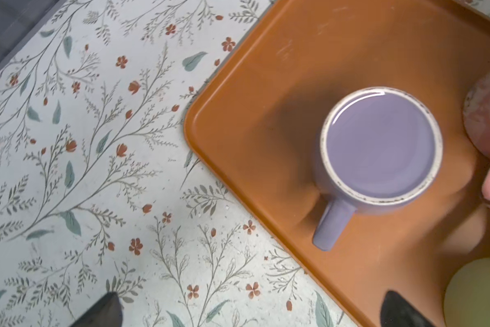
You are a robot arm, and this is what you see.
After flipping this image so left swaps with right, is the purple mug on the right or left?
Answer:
left
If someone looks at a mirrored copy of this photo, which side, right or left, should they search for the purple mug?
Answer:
left
